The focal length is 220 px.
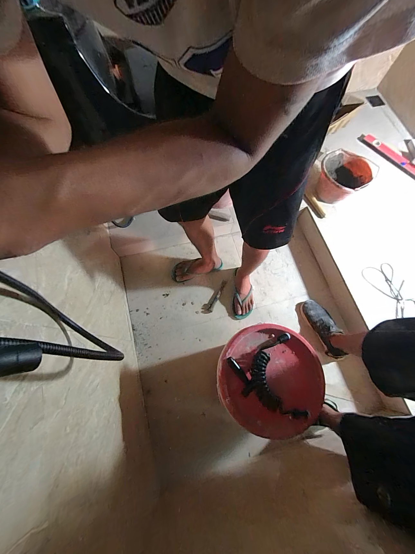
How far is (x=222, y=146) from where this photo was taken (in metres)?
0.21

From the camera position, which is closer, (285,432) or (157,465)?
(285,432)

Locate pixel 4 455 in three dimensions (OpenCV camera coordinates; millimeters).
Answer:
(-258, 226, 284)

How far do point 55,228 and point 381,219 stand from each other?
158.5 centimetres

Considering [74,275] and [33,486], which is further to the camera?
[74,275]

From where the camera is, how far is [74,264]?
616 mm

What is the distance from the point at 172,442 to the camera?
33.74 inches

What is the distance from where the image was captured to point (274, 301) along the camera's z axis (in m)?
1.11

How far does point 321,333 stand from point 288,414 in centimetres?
50.3

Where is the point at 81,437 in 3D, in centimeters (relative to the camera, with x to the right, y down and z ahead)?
(-25.4, 32.3, 45.1)

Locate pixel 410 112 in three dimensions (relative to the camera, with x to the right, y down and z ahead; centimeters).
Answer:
(124.0, -100.6, 136.9)

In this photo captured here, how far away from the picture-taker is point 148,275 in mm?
1086

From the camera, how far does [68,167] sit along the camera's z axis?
14.0cm

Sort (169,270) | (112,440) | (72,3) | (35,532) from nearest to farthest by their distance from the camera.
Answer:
(72,3) → (35,532) → (112,440) → (169,270)

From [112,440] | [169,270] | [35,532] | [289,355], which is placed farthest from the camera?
[169,270]

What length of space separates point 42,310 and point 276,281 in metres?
0.97

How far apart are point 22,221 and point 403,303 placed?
1.32 meters

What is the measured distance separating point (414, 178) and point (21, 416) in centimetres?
177.4

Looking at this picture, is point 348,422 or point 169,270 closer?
point 348,422

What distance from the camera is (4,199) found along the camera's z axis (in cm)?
12.2

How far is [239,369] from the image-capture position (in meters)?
0.64

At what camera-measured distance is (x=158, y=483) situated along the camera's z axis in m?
0.78

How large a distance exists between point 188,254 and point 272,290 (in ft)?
1.52
